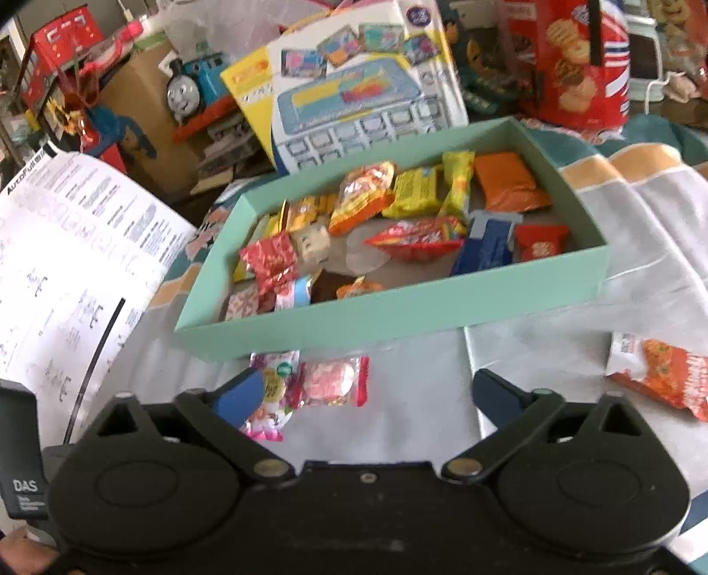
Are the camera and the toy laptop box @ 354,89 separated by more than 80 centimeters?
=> no
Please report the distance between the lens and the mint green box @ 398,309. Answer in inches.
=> around 9.3 inches
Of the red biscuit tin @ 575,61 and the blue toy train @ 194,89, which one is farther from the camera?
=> the blue toy train
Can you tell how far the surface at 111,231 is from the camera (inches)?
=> around 18.1 inches
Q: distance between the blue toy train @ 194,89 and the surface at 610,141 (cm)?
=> around 75.2 centimeters
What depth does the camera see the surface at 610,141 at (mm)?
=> around 313 millimeters
